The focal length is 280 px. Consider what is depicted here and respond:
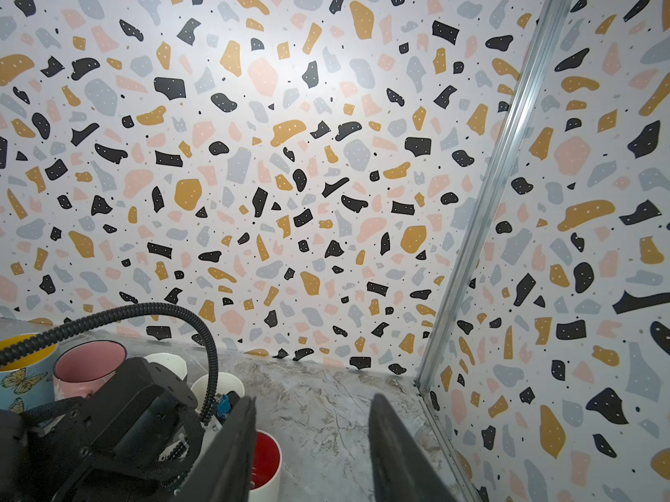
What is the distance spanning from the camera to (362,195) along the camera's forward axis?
24.46 inches

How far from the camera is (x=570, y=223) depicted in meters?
0.491

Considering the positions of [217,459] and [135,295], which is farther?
[135,295]

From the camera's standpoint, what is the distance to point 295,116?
0.559m

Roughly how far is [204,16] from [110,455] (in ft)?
2.031

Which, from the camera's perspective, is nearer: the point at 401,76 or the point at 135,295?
the point at 401,76

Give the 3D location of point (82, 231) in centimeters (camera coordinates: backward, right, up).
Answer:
(-55.6, -53.9, 3.9)

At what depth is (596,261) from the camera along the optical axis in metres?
0.447

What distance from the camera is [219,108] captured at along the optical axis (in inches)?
21.01

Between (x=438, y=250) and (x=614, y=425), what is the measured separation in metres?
0.374

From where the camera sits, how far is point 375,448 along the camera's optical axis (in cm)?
8.7

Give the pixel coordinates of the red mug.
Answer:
[263,460]

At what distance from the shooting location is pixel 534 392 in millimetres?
494

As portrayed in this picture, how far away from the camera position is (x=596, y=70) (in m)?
0.492

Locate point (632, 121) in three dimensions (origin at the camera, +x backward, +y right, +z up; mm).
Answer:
(-435, 418, 172)

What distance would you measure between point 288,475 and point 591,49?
0.814 metres

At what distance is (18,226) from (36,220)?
41mm
